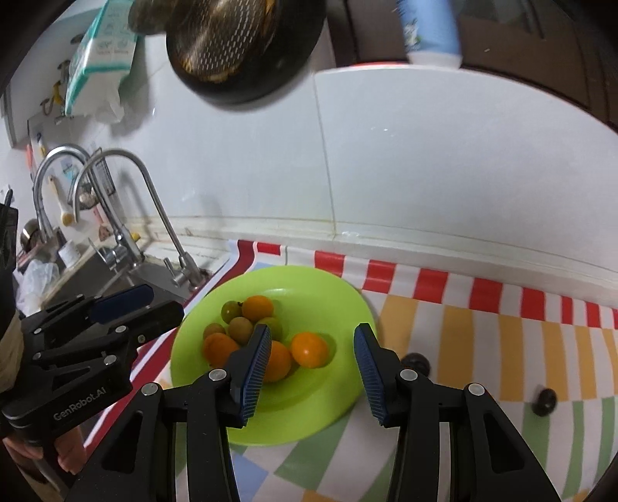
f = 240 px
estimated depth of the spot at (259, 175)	29.6 centimeters
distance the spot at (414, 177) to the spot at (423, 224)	5.8 centimeters
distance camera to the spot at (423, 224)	24.9 centimeters
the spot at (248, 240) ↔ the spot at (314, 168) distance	16.1 centimeters
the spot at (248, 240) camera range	36.0 centimeters
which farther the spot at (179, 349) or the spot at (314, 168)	the spot at (314, 168)
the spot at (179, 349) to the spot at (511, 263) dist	39.5 centimeters
